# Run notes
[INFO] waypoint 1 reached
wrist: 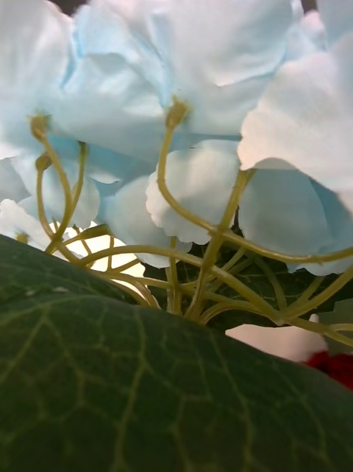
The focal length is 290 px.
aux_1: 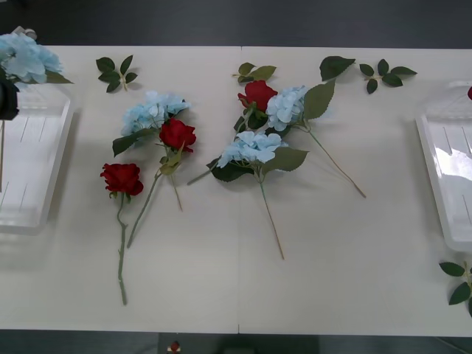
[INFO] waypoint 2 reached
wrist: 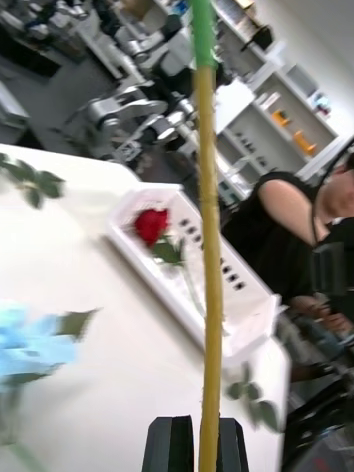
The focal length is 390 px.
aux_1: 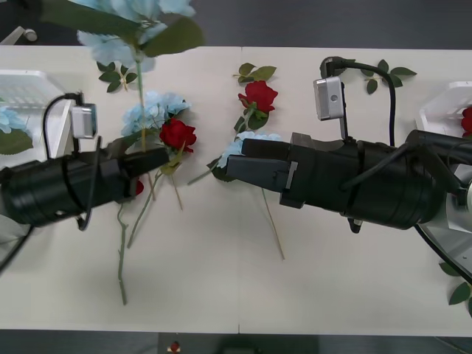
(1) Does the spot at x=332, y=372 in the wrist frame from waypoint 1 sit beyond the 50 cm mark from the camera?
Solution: Nope.
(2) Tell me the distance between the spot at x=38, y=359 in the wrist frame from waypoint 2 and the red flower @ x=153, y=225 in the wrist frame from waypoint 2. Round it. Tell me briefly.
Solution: Close to 53 cm.
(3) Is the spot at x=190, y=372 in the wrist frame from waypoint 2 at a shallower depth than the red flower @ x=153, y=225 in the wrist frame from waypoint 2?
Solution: Yep.
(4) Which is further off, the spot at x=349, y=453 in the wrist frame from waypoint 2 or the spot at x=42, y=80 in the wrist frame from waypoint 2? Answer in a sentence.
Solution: The spot at x=42, y=80 in the wrist frame from waypoint 2 sits farther back.
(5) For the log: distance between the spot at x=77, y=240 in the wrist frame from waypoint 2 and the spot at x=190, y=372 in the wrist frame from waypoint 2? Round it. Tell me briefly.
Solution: About 29 cm apart.
